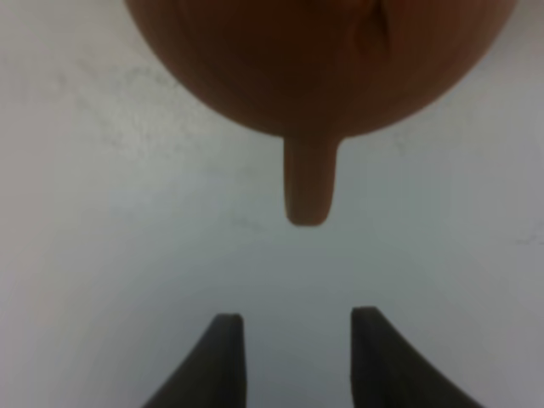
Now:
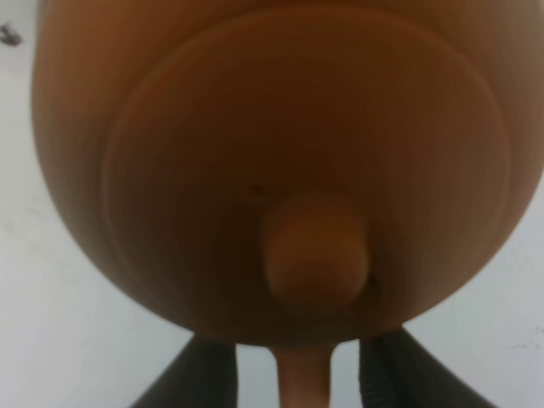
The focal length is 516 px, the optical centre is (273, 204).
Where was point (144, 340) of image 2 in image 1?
[177, 219]
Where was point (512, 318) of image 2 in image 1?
[522, 217]
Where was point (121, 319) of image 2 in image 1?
[159, 194]
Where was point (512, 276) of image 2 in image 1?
[523, 170]
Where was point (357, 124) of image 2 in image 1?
out of view
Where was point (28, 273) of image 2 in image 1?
[79, 138]
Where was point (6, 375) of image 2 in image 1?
[47, 249]
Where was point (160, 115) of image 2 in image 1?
out of view
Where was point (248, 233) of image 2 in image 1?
out of view
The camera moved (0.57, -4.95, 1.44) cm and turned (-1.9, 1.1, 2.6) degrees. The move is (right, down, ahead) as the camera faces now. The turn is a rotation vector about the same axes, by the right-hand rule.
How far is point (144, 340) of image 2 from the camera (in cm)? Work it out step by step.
Same point in image 1: (177, 219)
Lens distortion: small
Without the rotation = (177, 219) rotated by (1.9, -1.1, -2.6) degrees = (167, 206)
Shift in y = 206 − 340 = -134 px
Pixels from centre = 206 − 204 = 2 px
Depth = (focal length × move down − pixels from centre × move ahead) / shift = (516 × (-4.95) − 2 × 1.44) / (-134) = (-2554.2 − 2.88) / (-134) = -2557.08 / (-134) = 19.1 cm
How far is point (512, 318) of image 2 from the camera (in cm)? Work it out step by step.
Same point in image 1: (522, 217)
Lens distortion: small
Without the rotation = (522, 217) rotated by (1.9, -1.1, -2.6) degrees = (510, 189)
Shift in y = 189 − 318 = -129 px
Pixels from centre = 189 − 204 = -15 px
Depth = (focal length × move down − pixels from centre × move ahead) / shift = (516 × (-4.95) − (-15) × 1.44) / (-129) = (-2554.2 − (-21.6)) / (-129) = -2532.6 / (-129) = 19.6 cm
